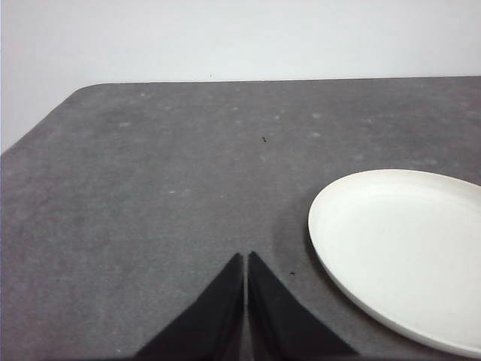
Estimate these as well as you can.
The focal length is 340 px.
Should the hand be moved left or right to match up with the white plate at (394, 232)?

right

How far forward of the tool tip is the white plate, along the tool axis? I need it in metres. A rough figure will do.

0.17

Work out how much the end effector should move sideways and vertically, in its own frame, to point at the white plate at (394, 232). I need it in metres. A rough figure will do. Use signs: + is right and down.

(0.13, 0.08)

